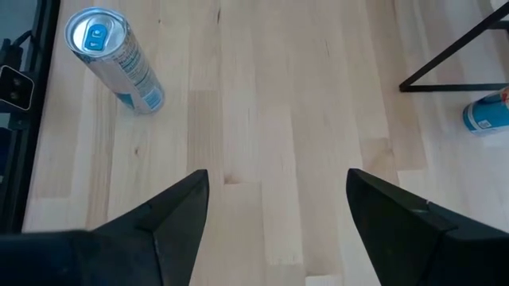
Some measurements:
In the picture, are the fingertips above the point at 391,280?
yes
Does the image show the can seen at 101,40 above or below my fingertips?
above
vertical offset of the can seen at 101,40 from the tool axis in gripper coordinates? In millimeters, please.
60 millimeters up
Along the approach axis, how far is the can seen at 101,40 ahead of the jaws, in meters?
0.143 meters
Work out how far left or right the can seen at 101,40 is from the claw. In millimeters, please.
143 millimeters left
